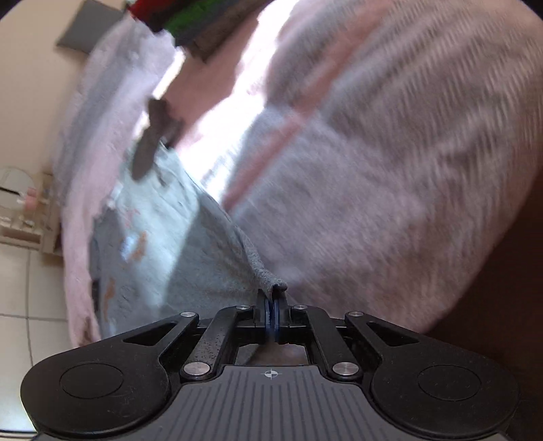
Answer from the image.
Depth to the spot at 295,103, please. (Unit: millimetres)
276

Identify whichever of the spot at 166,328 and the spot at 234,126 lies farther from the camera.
spot at 234,126

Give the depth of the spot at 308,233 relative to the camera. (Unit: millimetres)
210

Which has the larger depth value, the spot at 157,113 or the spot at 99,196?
spot at 99,196

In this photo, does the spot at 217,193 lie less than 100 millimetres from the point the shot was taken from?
Nope.

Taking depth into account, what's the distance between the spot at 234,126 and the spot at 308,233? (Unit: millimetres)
214

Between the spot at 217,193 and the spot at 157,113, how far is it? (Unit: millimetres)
353

